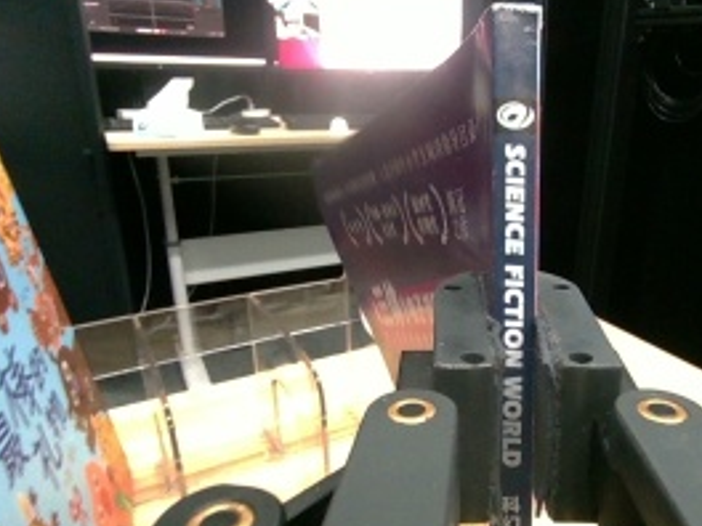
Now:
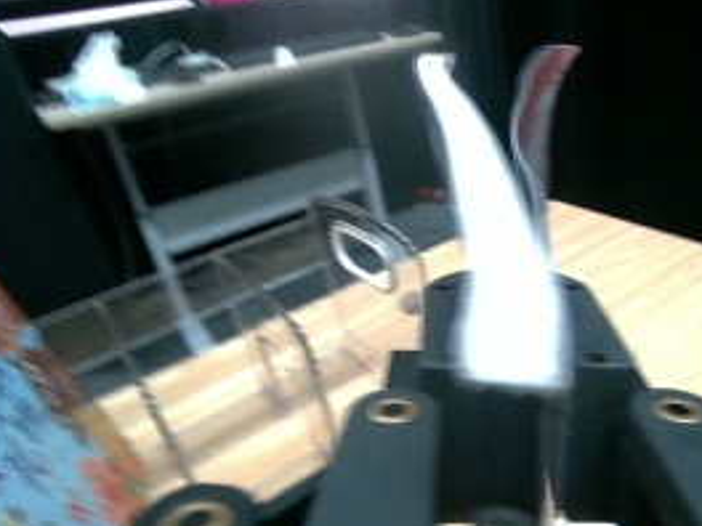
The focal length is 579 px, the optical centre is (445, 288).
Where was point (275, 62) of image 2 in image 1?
[328, 129]
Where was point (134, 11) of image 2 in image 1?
[210, 61]
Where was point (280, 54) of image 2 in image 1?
[336, 123]
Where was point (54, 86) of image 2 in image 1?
[126, 116]
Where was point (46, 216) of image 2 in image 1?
[84, 229]
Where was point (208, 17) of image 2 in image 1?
[277, 79]
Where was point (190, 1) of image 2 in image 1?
[264, 62]
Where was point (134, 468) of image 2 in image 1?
[126, 483]
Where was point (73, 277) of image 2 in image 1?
[92, 291]
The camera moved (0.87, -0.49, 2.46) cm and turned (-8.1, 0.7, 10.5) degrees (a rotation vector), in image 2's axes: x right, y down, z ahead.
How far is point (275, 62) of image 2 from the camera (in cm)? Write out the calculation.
In image 1: (328, 129)
Lens distortion: small
Corrected for the turn = (328, 129) rotated by (8.1, -0.7, -10.5) degrees = (279, 63)
Parallax in x = 279 - 275 = 4 px, too small to triangulate
Depth ≈ 147.8 cm
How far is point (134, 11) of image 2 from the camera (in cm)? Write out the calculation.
In image 1: (210, 61)
Lens distortion: small
Corrected for the turn = (210, 61) rotated by (8.1, -0.7, -10.5) degrees = (138, 11)
Parallax in x = 138 - 134 = 4 px, too small to triangulate
Depth ≈ 153.5 cm
